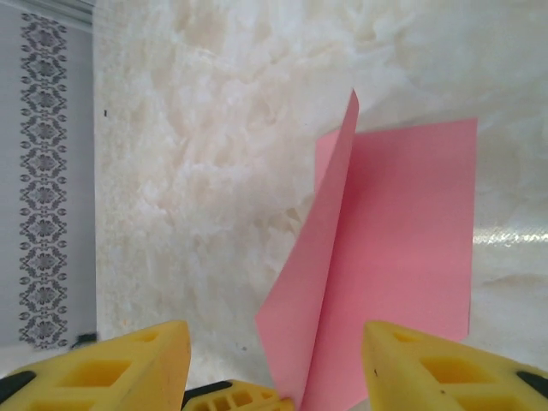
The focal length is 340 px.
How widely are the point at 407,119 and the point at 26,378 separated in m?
0.17

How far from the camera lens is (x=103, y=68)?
1.826 ft

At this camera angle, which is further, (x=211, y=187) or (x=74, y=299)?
(x=74, y=299)

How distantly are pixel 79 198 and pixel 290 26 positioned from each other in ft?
1.76

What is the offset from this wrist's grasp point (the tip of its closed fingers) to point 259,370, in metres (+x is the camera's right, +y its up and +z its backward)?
(-0.012, -0.086, -0.159)

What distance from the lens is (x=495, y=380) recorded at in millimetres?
60

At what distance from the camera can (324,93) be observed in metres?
0.21

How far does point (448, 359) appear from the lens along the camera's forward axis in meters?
0.07

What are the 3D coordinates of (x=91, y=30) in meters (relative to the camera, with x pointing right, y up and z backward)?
(-0.353, 0.344, -0.641)

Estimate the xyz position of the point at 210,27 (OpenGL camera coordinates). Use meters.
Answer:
(-0.059, 0.168, -0.310)

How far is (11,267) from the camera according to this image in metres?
0.55

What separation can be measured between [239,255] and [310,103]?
0.13 meters

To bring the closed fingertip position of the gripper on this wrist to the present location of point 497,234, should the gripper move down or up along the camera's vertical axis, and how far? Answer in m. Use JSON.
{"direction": "up", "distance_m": 0.025}

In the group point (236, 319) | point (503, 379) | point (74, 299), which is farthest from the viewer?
point (74, 299)

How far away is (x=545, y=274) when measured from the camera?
12.8 centimetres

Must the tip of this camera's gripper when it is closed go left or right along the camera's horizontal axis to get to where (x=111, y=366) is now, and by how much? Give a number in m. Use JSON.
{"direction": "left", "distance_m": 0.035}

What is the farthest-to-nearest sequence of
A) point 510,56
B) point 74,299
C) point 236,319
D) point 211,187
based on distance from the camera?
point 74,299
point 211,187
point 236,319
point 510,56

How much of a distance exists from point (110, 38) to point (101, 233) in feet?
1.03

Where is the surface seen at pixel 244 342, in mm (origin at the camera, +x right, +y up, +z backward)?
(-24, -106, -266)

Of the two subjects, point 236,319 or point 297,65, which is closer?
point 297,65

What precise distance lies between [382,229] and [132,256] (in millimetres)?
369

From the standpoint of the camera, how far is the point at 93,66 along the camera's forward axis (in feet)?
1.98

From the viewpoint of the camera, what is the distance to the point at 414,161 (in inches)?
6.56

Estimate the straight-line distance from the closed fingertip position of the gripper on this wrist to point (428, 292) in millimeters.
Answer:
100

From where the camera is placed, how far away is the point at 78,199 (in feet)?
1.99

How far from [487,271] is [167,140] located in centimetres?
32.8
